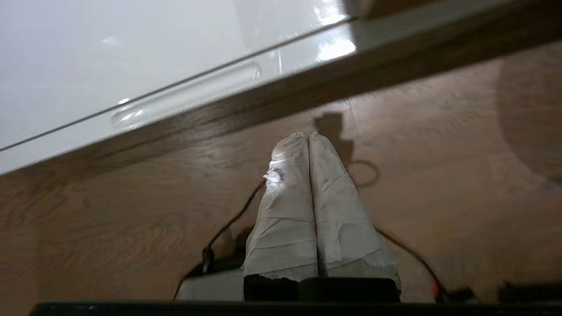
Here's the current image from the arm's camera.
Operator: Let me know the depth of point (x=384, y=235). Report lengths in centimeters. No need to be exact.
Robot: approximately 80 cm
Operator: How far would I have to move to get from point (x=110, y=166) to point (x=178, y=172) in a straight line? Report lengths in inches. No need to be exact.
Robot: approximately 10 in
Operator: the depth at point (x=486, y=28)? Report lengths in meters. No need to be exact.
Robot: approximately 0.66 m
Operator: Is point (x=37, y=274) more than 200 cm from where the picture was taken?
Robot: no
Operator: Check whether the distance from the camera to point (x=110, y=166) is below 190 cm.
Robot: yes
